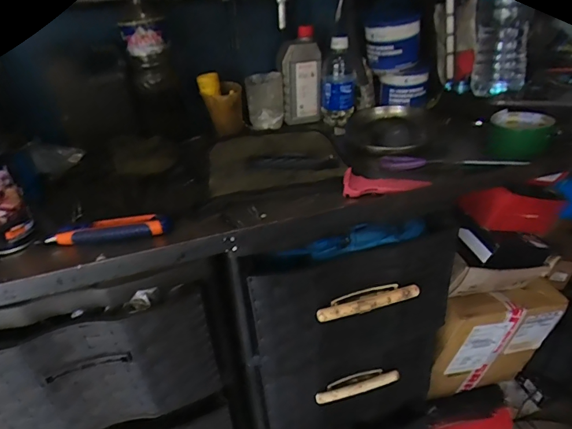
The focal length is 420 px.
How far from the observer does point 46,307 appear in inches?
18.51

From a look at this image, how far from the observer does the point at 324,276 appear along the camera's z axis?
20.77 inches

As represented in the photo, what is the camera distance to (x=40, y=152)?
2.262 feet

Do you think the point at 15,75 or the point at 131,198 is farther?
the point at 15,75

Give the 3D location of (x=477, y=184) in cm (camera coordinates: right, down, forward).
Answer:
(28.5, -4.4, 62.0)

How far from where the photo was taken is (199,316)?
1.721 ft

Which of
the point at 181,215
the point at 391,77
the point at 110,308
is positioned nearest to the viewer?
the point at 110,308

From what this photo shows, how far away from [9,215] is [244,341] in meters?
0.348

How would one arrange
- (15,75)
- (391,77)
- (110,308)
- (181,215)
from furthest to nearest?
(391,77) → (15,75) → (181,215) → (110,308)

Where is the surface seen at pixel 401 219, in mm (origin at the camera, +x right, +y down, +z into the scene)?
(158, 7, 568)

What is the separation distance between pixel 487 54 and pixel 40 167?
800 mm

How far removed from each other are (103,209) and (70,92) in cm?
25.9

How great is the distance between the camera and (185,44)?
0.741 metres

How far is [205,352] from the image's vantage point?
558 mm

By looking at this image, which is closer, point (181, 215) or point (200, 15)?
point (181, 215)

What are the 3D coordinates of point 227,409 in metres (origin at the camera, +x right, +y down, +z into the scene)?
(-0.089, 0.292, 0.625)

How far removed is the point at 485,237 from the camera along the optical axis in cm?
77.3

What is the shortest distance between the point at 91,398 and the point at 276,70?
0.620 m

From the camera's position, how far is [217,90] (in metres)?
0.757

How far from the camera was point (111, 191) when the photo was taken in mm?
620

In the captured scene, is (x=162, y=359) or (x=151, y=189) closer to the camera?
(x=162, y=359)

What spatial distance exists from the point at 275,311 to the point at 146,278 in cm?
16.5

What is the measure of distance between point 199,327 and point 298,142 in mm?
365
